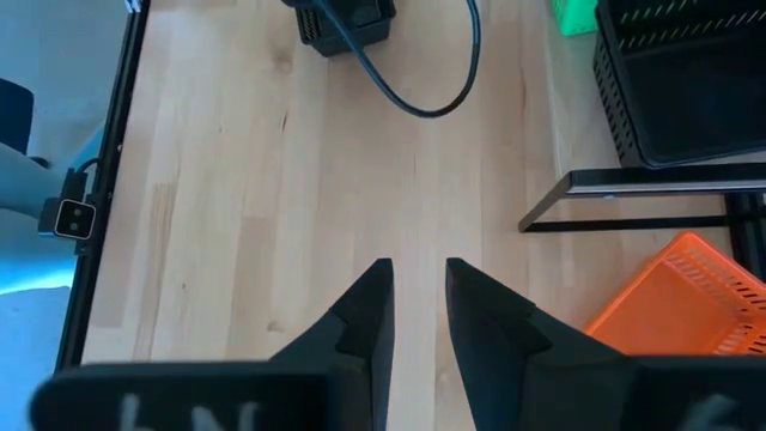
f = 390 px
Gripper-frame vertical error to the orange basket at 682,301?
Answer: The gripper should go 6.2 inches down.
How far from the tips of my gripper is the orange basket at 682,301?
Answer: The gap is 15.6 inches.
